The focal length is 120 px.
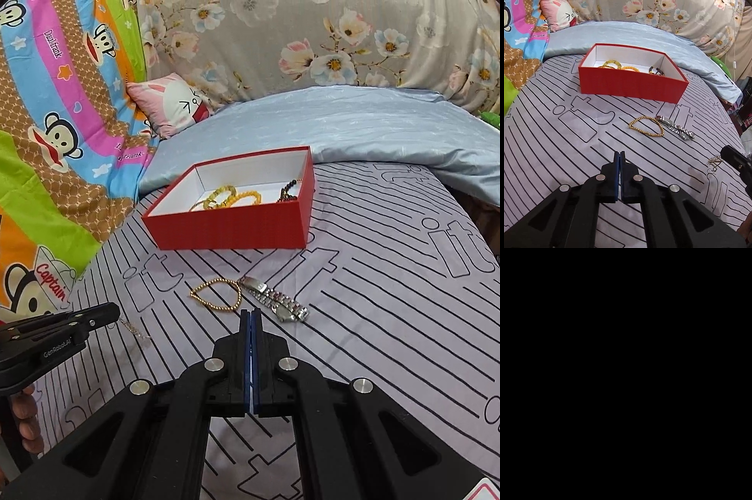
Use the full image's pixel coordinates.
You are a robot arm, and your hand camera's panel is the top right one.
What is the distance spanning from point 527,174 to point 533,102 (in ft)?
0.522

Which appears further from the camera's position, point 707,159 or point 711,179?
point 707,159

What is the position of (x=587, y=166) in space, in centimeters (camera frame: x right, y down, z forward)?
(-5.7, 6.1, 15.4)

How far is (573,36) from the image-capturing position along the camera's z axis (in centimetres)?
41.3

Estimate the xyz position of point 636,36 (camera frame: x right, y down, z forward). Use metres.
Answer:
(0.058, -0.512, 0.546)

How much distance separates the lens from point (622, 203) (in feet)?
0.431

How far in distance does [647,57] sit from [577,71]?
22.4 cm

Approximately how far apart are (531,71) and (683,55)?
69.8cm

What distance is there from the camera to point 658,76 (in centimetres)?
20.6

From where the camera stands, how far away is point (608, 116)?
0.211m

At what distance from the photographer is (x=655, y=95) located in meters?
0.248

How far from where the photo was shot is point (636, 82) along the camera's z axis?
21.8 cm

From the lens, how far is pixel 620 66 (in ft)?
1.049

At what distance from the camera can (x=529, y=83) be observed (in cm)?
23.0

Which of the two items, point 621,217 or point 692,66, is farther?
point 692,66

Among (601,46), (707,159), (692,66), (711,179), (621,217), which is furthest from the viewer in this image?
(692,66)

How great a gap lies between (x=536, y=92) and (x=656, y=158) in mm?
299
